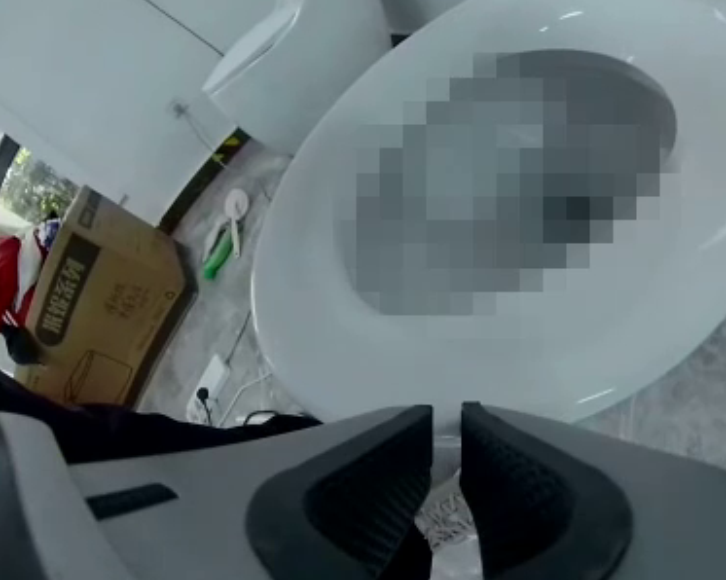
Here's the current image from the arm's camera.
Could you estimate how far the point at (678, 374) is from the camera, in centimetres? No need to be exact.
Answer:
Around 28 cm.
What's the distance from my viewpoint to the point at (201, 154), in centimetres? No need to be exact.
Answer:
The depth is 144 cm.
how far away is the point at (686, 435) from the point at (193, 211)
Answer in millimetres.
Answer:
About 1966 mm apart.
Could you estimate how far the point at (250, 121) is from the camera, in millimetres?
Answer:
About 867 mm.
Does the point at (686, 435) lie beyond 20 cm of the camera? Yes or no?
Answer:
Yes
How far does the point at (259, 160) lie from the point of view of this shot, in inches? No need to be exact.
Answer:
Roughly 51 in from the viewpoint.
